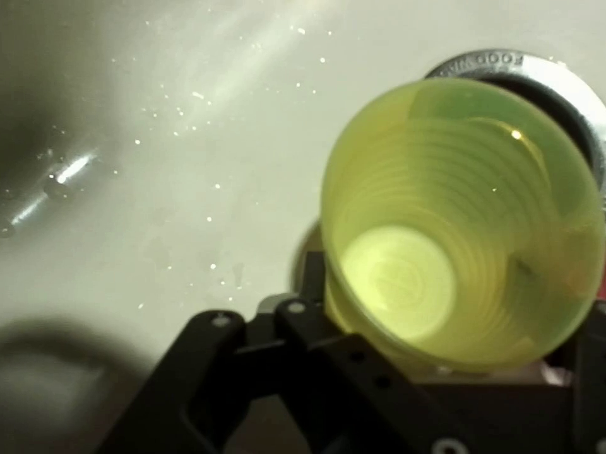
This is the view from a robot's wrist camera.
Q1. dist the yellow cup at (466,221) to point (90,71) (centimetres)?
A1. Straight line: 17.9 cm.

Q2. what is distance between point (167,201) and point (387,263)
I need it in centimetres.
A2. Best guess: 9.7 cm.

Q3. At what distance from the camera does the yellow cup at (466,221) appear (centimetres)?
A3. 17.9 cm from the camera.

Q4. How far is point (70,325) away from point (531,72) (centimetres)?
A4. About 24.5 cm apart.

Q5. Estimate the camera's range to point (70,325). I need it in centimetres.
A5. Approximately 18.0 cm.

